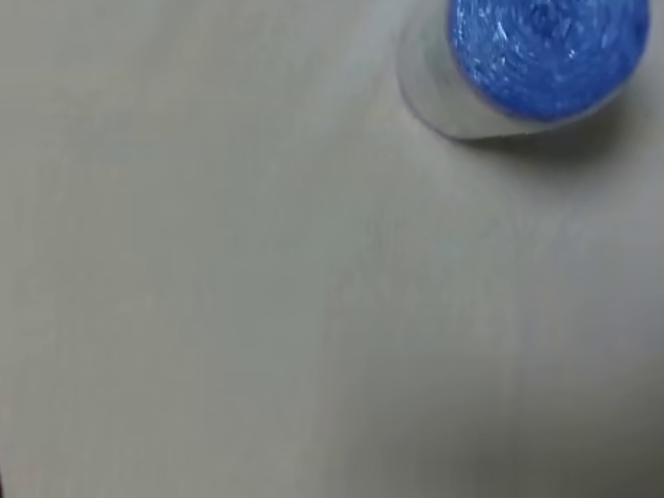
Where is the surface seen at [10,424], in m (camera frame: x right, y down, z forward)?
(-0.122, 0.067, 0.336)

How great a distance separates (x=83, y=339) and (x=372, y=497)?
131 millimetres

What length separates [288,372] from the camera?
1.155ft

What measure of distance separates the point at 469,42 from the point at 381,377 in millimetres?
165

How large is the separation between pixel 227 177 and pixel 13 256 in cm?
8.7

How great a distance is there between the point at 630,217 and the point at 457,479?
13.0 centimetres

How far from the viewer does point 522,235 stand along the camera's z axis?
0.364m

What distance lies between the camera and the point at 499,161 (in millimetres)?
361

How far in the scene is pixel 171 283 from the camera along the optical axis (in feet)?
1.132

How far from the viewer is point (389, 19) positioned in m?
0.352

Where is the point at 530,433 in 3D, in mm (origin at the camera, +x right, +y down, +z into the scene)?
(82, 76, 366)

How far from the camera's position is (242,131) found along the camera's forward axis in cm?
34.7

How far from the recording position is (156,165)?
0.343m

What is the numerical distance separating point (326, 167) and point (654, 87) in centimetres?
14.2

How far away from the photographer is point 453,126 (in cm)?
32.9

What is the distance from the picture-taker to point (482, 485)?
36.4cm

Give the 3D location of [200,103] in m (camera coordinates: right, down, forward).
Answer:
(-0.052, -0.057, 0.344)

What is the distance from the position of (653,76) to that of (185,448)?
24.4 centimetres
